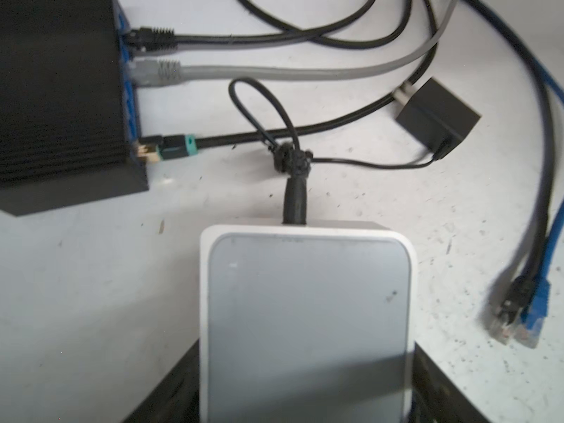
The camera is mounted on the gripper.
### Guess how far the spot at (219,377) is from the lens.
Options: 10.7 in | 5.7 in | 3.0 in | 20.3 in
3.0 in

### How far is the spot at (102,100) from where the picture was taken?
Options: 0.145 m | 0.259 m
0.145 m

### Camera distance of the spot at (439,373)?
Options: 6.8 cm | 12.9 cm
6.8 cm

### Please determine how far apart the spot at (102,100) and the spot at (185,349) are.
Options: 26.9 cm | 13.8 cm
13.8 cm

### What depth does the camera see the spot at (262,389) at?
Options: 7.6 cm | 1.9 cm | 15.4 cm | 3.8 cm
7.6 cm

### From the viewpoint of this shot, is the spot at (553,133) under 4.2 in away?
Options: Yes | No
No

